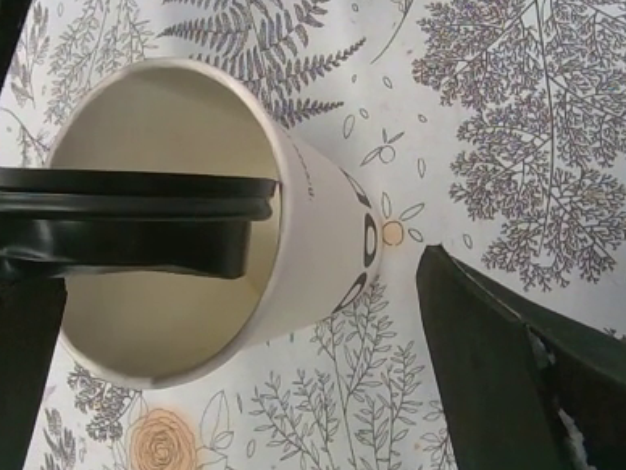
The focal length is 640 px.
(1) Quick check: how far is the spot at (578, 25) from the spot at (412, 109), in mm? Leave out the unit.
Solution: 65
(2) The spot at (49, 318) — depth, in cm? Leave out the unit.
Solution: 13.4
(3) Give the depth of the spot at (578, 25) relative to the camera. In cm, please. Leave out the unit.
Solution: 23.0
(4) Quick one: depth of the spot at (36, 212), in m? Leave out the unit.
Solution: 0.105
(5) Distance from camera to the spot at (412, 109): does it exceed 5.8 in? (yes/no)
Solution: yes
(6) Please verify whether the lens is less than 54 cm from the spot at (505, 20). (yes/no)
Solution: yes
